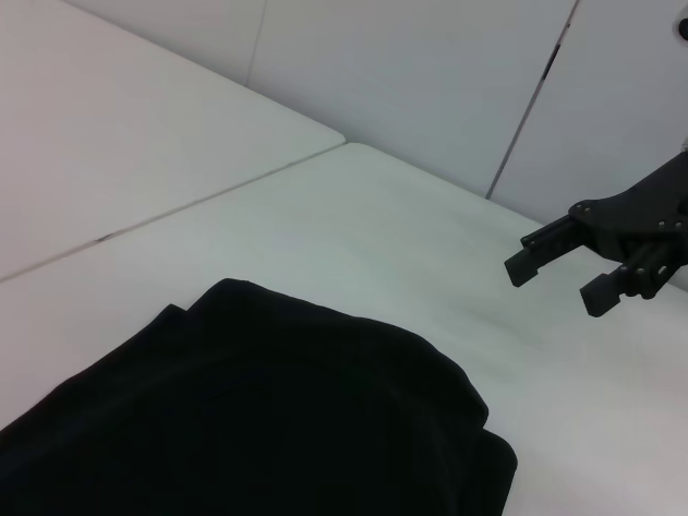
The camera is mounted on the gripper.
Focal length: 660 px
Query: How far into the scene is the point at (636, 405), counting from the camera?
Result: 55.2cm
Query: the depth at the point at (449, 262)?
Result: 67.8cm
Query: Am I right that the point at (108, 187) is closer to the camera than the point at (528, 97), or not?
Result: yep
